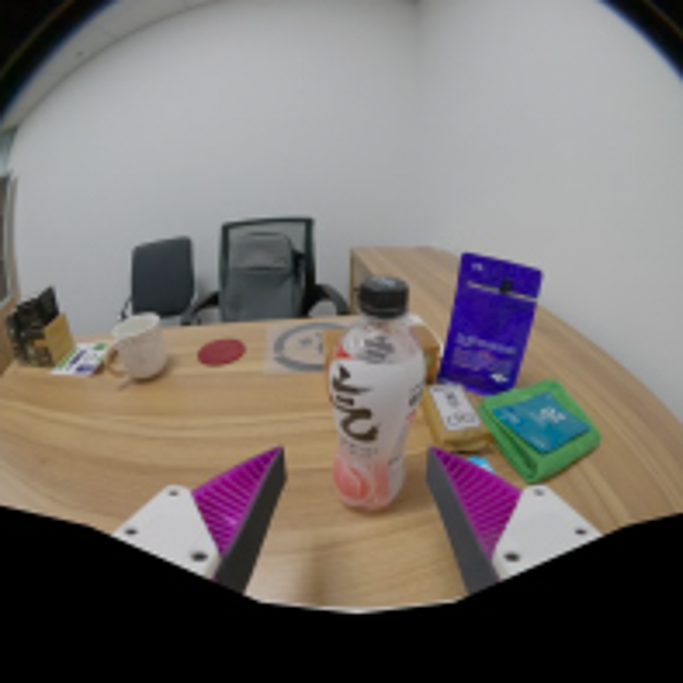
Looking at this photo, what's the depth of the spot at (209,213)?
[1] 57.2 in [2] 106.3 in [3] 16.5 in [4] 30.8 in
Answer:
1
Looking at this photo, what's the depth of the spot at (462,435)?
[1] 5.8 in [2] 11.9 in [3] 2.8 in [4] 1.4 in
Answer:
2
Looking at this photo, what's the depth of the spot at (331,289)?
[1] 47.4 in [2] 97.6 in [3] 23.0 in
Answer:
1
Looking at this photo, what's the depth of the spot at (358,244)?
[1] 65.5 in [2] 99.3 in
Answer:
1
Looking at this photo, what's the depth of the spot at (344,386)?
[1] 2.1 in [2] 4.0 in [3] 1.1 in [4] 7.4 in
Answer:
4
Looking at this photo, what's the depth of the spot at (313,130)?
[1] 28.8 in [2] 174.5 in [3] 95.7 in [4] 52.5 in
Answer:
4
